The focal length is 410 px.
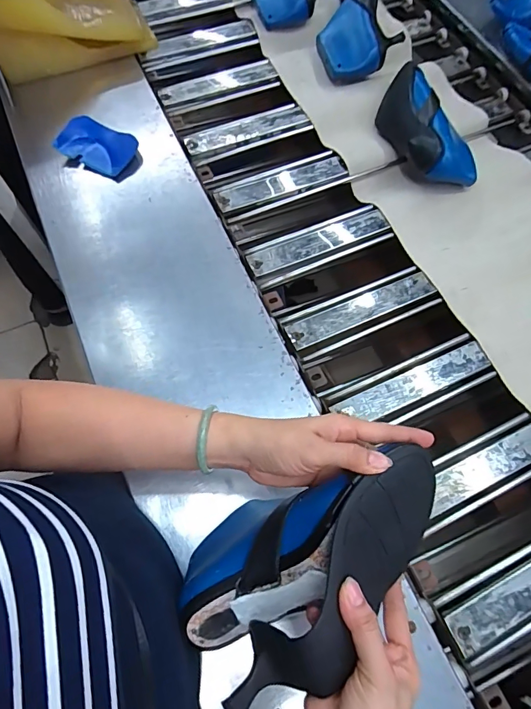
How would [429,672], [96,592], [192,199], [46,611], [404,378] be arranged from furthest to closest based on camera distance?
1. [192,199]
2. [404,378]
3. [429,672]
4. [96,592]
5. [46,611]

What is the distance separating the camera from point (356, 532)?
31.0 cm

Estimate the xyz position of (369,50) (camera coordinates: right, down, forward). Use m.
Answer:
(0.201, -0.588, 0.802)

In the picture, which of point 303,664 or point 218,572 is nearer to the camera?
point 303,664

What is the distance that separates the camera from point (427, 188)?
0.715m

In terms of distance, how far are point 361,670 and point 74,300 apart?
1.726 ft

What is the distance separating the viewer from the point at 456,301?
627 millimetres

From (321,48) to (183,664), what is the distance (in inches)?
40.94

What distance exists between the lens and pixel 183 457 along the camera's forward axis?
1.163 ft

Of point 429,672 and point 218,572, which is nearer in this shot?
point 218,572

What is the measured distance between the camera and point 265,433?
0.334 meters

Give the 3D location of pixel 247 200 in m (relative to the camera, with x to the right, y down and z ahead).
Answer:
(-0.029, -0.253, 0.683)

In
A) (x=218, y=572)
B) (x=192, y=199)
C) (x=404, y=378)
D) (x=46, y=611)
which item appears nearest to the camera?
(x=46, y=611)

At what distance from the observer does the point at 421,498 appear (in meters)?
0.341

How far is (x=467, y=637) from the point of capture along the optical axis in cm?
45.7

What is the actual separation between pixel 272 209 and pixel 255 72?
345mm

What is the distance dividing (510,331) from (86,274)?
0.621 m

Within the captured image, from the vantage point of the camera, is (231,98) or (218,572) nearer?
(218,572)

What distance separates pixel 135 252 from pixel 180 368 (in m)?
0.194

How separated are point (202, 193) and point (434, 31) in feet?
2.319

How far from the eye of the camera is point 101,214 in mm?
615

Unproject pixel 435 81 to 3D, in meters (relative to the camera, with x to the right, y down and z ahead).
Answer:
(0.354, -0.568, 0.861)

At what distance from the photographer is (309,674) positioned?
0.991 feet
